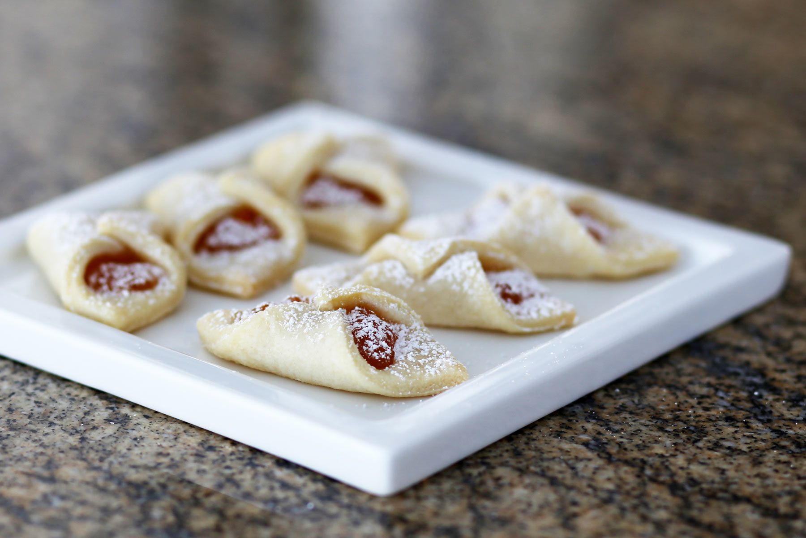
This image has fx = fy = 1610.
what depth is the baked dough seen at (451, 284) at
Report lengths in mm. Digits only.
396
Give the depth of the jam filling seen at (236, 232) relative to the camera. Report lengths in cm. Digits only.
43.0
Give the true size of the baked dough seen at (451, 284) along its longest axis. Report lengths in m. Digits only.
0.068
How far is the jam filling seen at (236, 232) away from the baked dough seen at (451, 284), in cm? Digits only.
6.7
